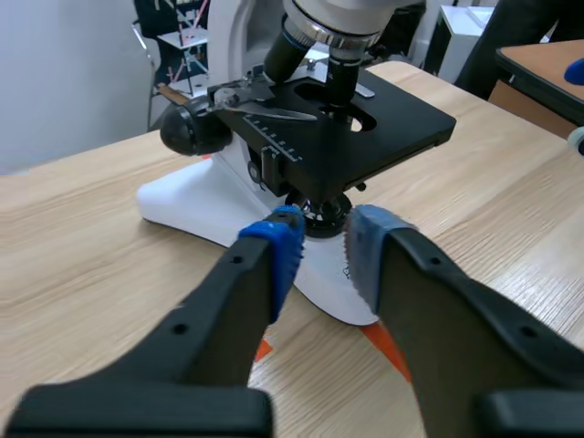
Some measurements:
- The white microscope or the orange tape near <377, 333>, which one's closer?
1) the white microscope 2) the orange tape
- 1)
